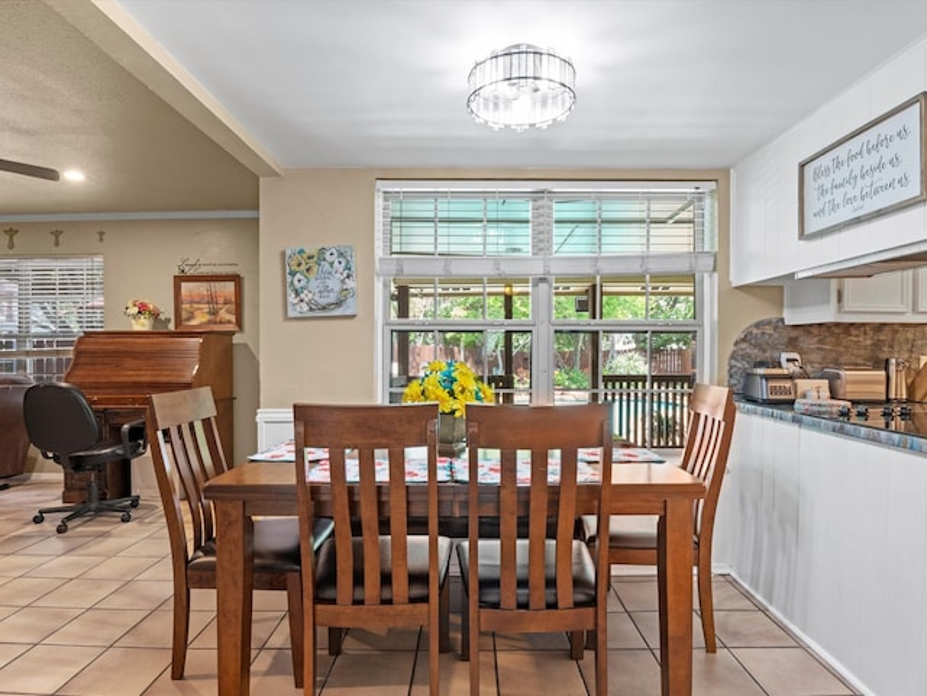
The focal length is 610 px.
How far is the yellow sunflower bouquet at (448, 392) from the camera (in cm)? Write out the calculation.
Opposite edges: (413, 378), (494, 401)
Physical size: about 34.1 cm
Apparent size = sqrt((494 - 413)^2 + (401 - 378)^2) = 84 px
Depth = focal length * physical size / apparent size = 610 * 34.1 / 84 = 247.6 cm
